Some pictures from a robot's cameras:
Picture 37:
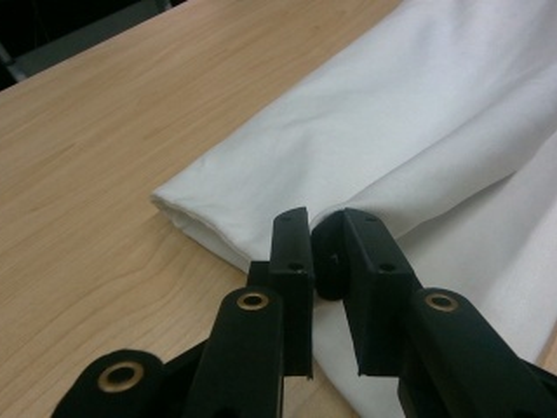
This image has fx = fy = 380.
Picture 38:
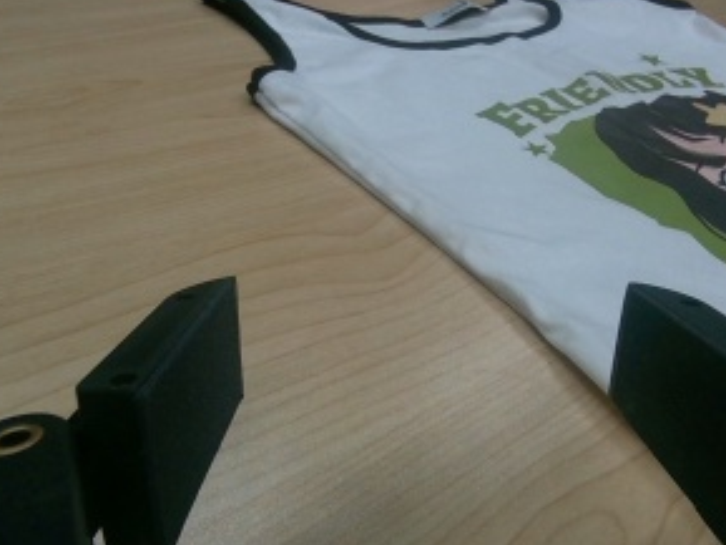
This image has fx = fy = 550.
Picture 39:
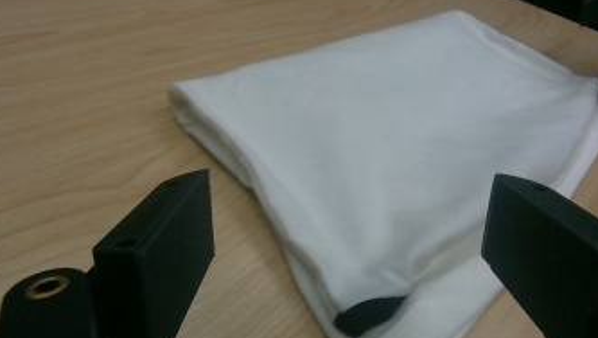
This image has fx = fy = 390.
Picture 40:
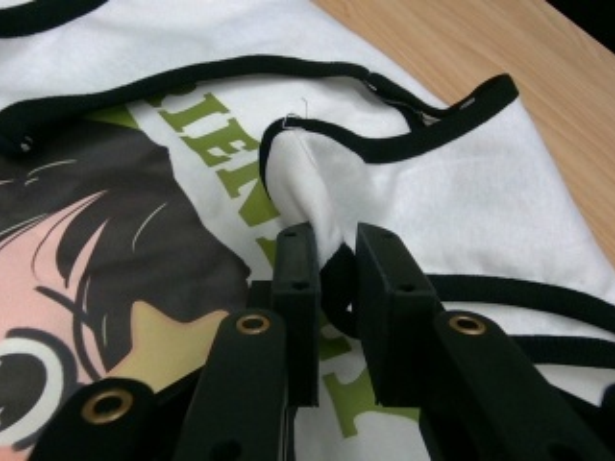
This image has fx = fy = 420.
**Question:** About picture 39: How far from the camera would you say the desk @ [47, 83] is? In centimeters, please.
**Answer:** 22.8 centimeters.

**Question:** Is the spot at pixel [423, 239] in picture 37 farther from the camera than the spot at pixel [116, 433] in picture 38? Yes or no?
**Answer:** Yes.

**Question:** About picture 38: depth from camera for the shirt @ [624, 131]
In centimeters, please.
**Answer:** 26.5 centimeters.

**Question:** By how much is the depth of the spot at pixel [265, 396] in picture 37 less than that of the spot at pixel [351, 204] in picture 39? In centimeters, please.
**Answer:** 14.2 centimeters.

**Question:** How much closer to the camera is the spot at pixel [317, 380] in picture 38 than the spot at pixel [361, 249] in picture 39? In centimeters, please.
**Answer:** 2.3 centimeters.

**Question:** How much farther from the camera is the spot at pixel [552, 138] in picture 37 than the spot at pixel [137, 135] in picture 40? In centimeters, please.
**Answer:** 6.3 centimeters.

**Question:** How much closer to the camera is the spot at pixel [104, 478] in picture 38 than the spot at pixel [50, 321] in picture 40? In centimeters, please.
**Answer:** 3.4 centimeters.

